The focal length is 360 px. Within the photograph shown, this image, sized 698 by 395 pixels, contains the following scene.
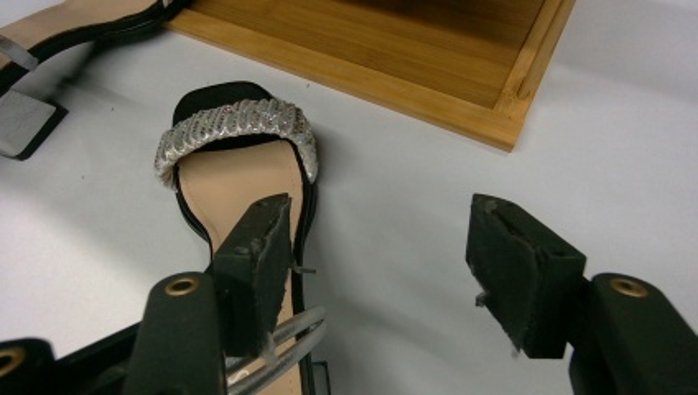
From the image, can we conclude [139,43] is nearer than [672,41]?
No

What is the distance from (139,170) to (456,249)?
0.717ft

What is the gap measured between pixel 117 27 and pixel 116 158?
0.382ft

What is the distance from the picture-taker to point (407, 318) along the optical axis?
19.0cm

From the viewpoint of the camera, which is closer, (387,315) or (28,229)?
(387,315)

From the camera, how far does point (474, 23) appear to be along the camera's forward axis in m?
0.268

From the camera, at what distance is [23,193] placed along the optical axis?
9.92 inches

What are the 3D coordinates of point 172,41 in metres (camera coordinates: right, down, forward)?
(-0.150, -0.132, 0.301)

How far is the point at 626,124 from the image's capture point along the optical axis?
0.223 meters

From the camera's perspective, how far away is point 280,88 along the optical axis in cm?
26.7

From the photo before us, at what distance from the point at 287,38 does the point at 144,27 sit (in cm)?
12.2

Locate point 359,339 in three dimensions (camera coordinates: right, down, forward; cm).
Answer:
(0.6, 7.5, 18.8)

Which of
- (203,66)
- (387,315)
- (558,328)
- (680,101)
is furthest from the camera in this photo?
(203,66)

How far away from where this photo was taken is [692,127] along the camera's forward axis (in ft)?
0.713

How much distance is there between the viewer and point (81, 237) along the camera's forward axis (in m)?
0.232

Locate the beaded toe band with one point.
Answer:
(237, 130)

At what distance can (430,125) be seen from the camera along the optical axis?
0.781 feet

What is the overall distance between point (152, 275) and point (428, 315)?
16.4cm
